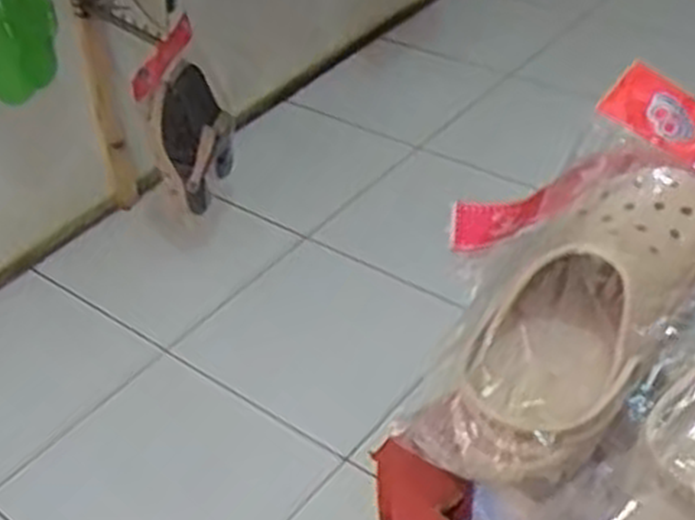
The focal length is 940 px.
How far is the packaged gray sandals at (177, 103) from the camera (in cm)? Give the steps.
Endpoints: (181, 14), (198, 215)
True size ≈ 37.0 cm
Apparent size = √((198 - 181)² + (215 - 14)²) = 202 px
Distance = focal length · true size / apparent size = 940 · 37.0 / 202 = 172.2 cm
